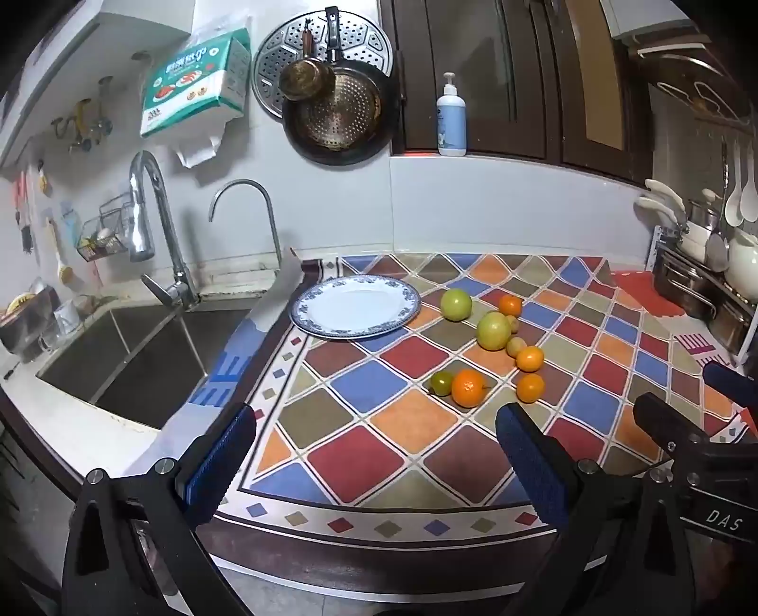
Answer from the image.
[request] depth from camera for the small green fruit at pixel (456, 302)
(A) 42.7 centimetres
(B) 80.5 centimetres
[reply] (A) 42.7 centimetres
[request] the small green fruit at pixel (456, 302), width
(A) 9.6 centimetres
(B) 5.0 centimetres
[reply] (B) 5.0 centimetres
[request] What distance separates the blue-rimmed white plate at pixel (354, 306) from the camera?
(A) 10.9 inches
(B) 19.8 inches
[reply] (B) 19.8 inches
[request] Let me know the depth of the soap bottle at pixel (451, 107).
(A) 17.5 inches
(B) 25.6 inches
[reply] (A) 17.5 inches
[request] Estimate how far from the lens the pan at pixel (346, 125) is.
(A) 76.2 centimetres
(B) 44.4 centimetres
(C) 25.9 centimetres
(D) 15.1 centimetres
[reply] (B) 44.4 centimetres
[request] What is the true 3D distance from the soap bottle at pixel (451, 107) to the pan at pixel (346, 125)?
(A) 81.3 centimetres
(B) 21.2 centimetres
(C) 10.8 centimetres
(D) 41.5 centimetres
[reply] (B) 21.2 centimetres
